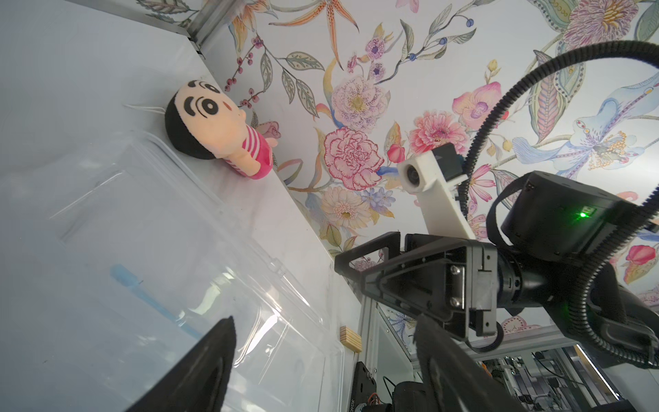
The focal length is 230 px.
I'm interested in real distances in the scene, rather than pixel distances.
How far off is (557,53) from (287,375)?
2.222ft

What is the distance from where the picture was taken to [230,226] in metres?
0.367

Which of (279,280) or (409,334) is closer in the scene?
(279,280)

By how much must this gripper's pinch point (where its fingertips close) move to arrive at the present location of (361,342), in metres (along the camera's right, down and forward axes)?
(0.077, 0.238, 0.407)

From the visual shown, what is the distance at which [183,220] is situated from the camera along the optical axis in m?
0.308

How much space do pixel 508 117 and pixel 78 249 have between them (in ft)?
2.203

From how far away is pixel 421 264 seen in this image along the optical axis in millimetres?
169

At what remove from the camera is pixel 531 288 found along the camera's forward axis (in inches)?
8.37

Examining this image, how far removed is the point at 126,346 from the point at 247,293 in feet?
0.474

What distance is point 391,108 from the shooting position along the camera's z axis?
50.6 centimetres

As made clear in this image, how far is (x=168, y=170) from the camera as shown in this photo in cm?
31.9

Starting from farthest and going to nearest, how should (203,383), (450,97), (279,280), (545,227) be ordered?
(450,97)
(279,280)
(545,227)
(203,383)

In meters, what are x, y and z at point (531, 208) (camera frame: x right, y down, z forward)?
(0.184, 0.007, 0.207)

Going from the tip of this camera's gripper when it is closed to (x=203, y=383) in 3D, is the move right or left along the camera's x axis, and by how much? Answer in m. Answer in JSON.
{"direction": "left", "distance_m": 0.038}

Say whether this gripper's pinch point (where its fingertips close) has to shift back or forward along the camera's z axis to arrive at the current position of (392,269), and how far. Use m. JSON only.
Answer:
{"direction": "forward", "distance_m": 0.076}

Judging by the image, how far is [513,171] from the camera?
0.489m

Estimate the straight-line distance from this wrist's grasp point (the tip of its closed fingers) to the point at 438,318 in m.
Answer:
0.114

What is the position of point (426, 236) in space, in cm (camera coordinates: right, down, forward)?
(9.3, 3.1, 21.5)

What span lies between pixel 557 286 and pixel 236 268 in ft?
1.221

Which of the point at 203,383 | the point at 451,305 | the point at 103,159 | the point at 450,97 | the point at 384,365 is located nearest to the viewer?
the point at 203,383

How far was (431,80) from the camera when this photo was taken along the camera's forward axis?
0.471 m

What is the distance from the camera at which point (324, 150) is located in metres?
0.573

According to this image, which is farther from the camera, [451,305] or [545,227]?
[545,227]

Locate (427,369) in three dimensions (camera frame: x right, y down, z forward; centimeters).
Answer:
(3.8, 5.9, 8.6)

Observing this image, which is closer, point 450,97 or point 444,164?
point 444,164

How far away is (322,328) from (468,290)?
1.119 ft
